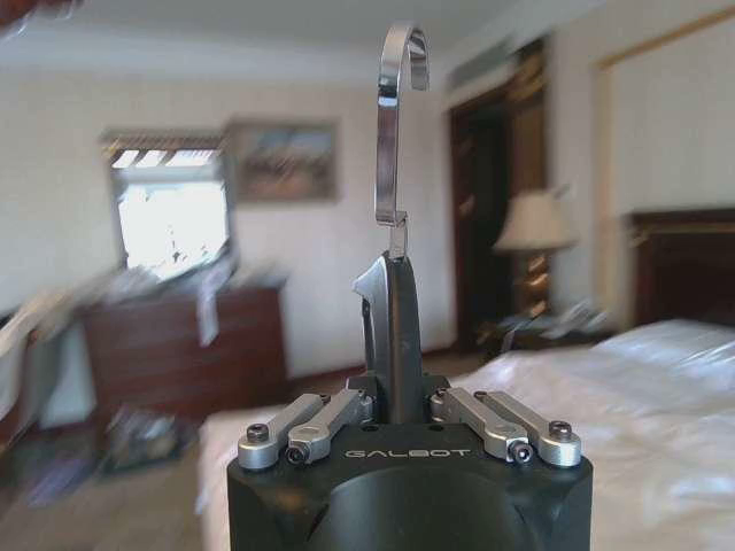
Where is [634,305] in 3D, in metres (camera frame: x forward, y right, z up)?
(2.291, 1.351, -0.130)

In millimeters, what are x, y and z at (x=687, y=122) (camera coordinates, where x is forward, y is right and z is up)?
(2024, 1434, 715)

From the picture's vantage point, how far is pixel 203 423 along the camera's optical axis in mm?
2797

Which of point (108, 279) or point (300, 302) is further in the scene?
point (300, 302)

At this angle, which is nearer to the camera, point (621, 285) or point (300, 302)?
point (621, 285)

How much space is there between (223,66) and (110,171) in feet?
3.435

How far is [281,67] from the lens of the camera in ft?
10.725

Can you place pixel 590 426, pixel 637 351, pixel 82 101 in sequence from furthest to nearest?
1. pixel 82 101
2. pixel 637 351
3. pixel 590 426

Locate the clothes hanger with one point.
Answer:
[393,333]

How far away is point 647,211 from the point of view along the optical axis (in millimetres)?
2181

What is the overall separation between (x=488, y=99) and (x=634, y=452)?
275.3cm

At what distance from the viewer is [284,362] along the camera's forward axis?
298.6cm

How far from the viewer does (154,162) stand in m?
2.970

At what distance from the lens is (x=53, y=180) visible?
2789 mm

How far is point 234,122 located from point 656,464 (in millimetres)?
3075

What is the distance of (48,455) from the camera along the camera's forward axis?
8.934ft

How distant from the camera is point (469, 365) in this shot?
368.9 centimetres

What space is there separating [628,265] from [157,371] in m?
2.695
